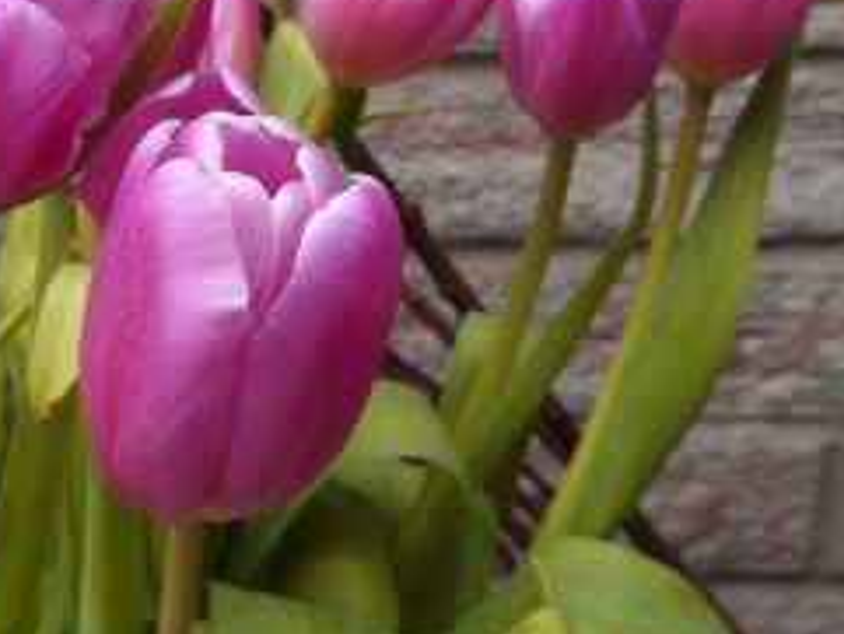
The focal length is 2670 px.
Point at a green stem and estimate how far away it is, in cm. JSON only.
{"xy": [639, 302], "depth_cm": 52.3}
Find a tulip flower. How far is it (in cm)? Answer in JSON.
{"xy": [232, 317], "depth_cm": 39.2}
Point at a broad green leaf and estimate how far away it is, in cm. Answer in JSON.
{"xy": [677, 331], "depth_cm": 51.8}
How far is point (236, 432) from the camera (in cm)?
40.3
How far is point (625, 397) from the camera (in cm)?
51.9
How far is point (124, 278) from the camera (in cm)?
40.1
